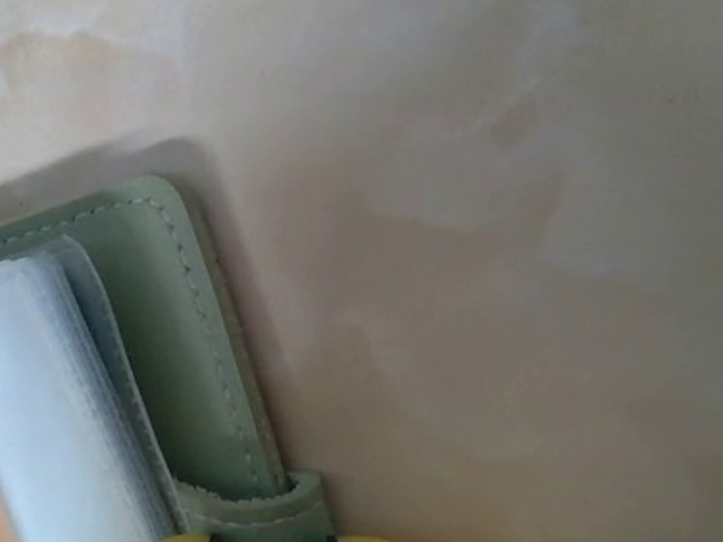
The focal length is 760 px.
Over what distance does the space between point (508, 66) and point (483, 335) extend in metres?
0.028

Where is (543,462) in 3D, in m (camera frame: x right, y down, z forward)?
(0.020, 0.021, 0.086)

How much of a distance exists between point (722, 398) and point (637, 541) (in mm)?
19

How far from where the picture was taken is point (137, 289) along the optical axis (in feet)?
0.307

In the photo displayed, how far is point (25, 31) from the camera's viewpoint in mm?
94

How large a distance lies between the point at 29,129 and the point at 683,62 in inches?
3.05

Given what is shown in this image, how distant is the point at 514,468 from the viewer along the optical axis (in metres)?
0.087

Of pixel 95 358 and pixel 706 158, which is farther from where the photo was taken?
pixel 95 358

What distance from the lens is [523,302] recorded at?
8.2cm

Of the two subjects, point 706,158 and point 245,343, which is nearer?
point 706,158

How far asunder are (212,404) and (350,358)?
0.063 feet

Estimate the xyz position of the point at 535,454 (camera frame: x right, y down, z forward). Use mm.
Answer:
(19, 20, 86)

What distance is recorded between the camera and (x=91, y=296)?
93 millimetres

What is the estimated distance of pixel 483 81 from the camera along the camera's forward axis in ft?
0.255

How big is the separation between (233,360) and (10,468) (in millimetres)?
39

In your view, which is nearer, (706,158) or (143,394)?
(706,158)

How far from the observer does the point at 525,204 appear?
0.261 feet

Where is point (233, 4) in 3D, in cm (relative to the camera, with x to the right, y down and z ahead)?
(-1.4, -3.0, 8.4)

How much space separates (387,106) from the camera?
81mm

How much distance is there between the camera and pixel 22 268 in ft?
0.297
